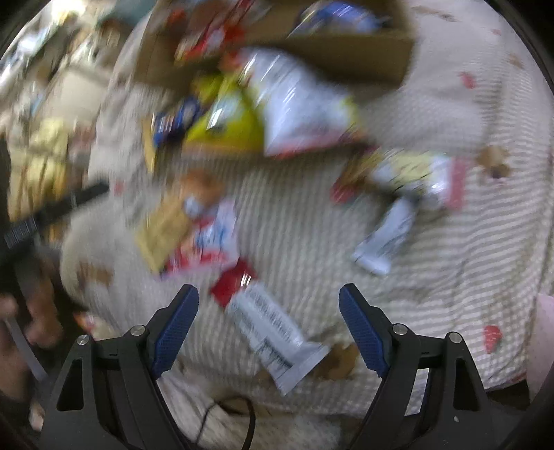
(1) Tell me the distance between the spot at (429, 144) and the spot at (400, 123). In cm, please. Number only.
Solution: 2.9
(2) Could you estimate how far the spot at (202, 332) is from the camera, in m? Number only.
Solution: 0.166
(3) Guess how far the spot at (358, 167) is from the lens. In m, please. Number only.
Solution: 0.140
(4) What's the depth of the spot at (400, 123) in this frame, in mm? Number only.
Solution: 132
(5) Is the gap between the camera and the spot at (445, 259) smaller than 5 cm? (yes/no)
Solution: No
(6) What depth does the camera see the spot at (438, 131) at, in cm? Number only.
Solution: 11.7
